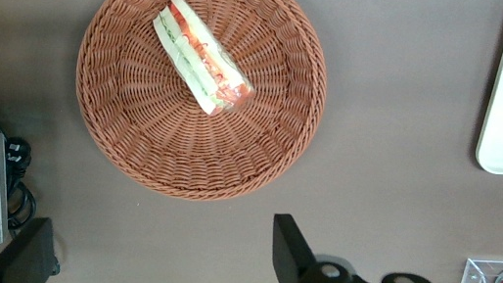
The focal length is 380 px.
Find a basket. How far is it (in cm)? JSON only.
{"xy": [135, 140], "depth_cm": 50.2}
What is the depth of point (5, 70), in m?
0.50
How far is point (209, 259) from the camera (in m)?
0.58
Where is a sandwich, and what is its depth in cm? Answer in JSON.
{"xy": [200, 55], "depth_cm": 38.8}
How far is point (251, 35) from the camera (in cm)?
46.4
